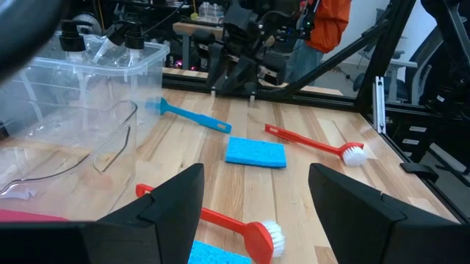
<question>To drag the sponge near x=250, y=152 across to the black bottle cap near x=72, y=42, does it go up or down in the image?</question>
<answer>up</answer>
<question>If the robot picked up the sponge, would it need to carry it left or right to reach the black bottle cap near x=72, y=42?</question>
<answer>left</answer>
